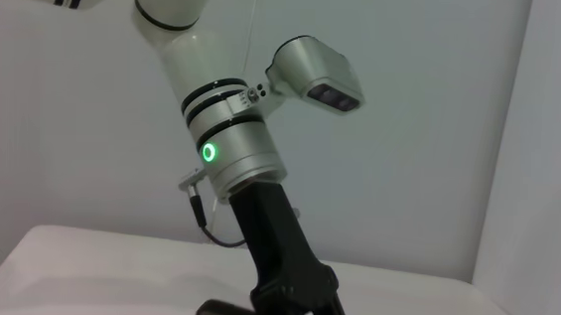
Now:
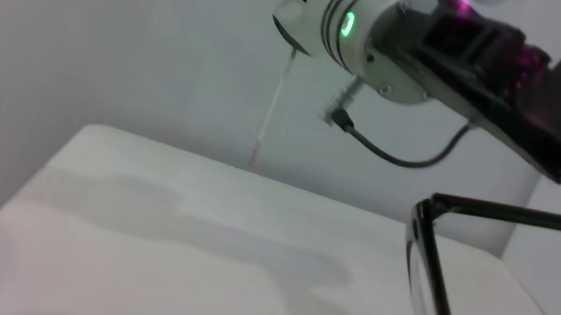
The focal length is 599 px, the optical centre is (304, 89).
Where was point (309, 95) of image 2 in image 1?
hidden
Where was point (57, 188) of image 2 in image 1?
[10, 292]
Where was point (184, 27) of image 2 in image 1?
[120, 109]
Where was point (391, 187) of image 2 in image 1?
[353, 232]
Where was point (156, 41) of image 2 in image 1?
[93, 128]
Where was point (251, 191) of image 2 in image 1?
[214, 262]
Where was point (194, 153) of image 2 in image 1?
[149, 236]
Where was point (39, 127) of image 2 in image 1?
out of view
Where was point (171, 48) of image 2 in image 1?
[110, 132]
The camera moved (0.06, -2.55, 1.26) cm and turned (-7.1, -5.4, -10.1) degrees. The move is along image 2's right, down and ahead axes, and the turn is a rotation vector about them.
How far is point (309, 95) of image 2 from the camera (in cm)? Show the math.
In image 1: hidden, so can't triangulate
Estimated depth ≈ 80.3 cm
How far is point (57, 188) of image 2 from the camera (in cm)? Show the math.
In image 1: (10, 292)
Lens distortion: small
Corrected for the turn = (10, 292) rotated by (7.1, 5.4, 10.1) degrees = (62, 160)
Parallax in y = 160 − 188 = -28 px
Pixels from centre = 160 − 89 = 71 px
Depth = (focal length × move down − pixels from centre × move ahead) ÷ parallax = (599 × (-2.55) − 71 × 1.26) ÷ (-28) = (-1527.45 − 89.46) ÷ (-28) = -1616.91 ÷ (-28) = 57.7 cm
